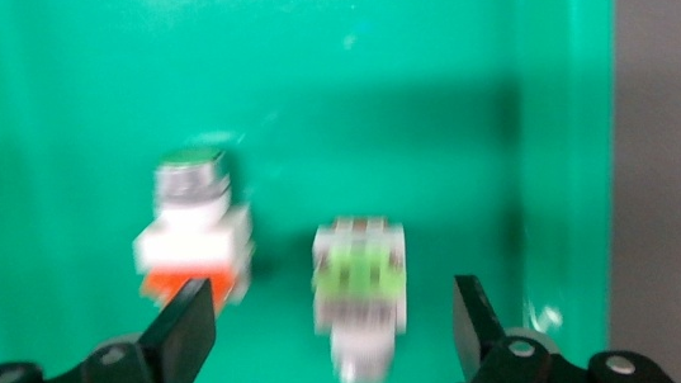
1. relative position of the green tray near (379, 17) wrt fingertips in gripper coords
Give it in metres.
Right 0.016 m, up 0.105 m, forward 0.046 m.
